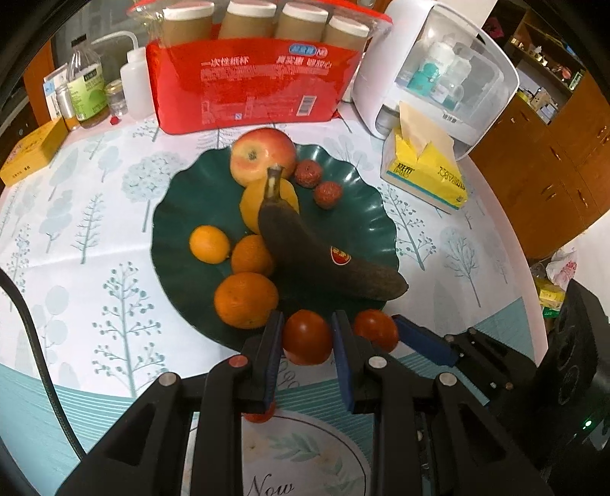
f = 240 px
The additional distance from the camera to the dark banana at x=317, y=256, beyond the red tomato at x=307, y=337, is 6.1 cm.
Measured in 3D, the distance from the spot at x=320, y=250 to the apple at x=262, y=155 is 10.9 cm.
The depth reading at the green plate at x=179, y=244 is 19.0 cm.
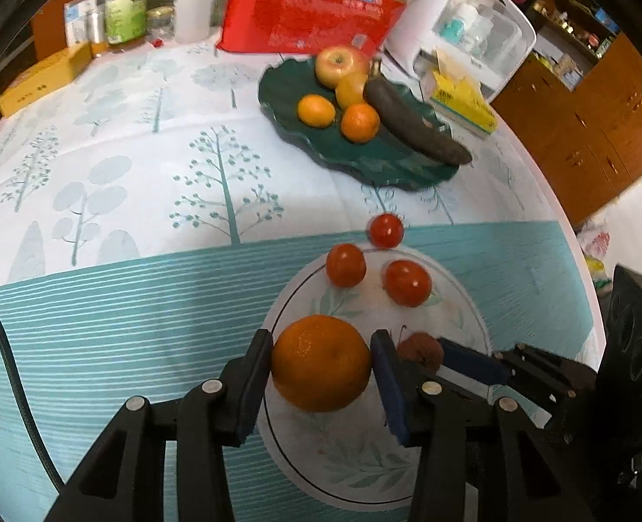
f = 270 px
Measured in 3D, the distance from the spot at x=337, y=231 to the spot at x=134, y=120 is 23.5 cm.
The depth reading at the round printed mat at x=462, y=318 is 20.4 cm.
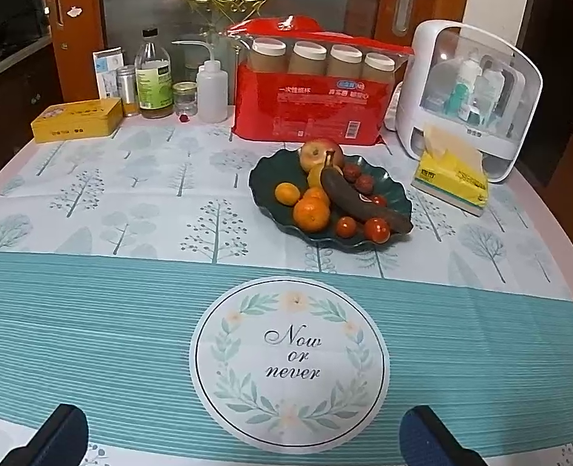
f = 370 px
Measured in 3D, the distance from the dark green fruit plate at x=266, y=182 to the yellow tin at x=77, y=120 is 42.0 cm.
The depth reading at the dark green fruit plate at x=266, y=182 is 55.8 cm.
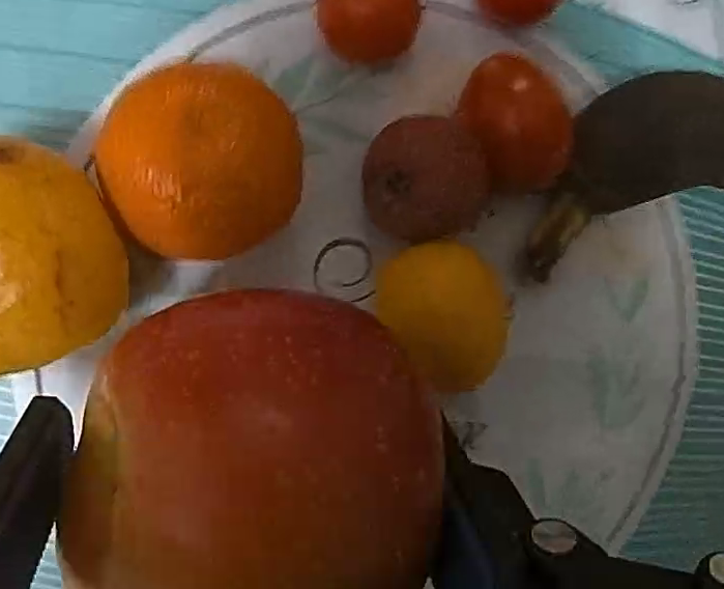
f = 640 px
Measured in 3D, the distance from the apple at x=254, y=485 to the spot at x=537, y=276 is 11.7 cm.
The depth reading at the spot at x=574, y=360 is 18.1 cm.
